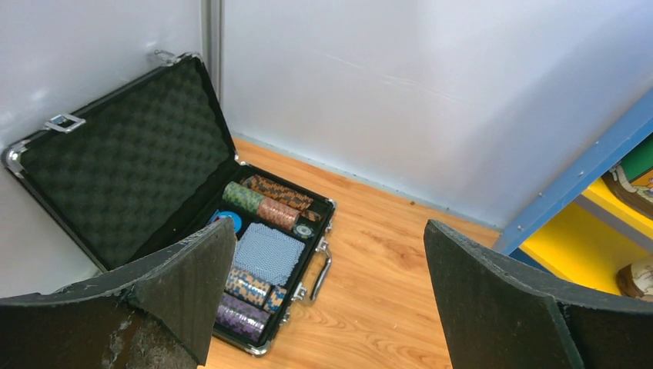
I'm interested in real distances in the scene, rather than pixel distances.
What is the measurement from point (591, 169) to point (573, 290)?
1.484ft

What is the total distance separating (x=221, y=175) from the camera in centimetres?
60.6

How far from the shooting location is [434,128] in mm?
642

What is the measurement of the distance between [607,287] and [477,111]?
34.4 centimetres

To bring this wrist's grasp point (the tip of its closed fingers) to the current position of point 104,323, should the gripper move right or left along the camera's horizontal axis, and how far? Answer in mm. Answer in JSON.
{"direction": "left", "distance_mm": 41}

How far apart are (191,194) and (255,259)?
0.158 meters

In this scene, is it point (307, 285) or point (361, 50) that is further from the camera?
point (361, 50)

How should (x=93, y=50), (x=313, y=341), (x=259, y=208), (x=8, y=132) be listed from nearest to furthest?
(x=8, y=132), (x=93, y=50), (x=313, y=341), (x=259, y=208)

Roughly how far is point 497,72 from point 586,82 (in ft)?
0.439

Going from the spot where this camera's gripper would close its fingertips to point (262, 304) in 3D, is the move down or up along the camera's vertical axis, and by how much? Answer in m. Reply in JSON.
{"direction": "down", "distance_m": 0.149}

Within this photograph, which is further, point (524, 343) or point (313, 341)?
point (313, 341)

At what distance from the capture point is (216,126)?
0.599 m

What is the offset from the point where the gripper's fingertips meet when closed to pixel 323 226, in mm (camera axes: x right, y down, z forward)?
(-15, 51, 436)

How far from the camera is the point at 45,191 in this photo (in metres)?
0.346

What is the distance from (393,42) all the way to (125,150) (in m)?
0.443

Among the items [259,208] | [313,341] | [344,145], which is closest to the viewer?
[313,341]

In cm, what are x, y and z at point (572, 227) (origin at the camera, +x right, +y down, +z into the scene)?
(42.3, 7.0, 58.0)

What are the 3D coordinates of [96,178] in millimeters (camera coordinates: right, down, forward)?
(-288, -11, 401)

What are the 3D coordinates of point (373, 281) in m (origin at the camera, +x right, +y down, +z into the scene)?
(0.072, 0.164, 0.578)

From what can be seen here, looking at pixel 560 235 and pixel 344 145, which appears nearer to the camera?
pixel 560 235

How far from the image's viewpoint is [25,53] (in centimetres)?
31.8

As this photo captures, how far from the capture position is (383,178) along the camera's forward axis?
0.754 meters

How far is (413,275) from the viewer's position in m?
0.607

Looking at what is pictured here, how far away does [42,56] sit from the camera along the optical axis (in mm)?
335

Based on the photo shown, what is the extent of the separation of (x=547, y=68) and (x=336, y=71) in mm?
349

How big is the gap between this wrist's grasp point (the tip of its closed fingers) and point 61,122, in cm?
35.9

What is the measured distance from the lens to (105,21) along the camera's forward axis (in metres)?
0.391
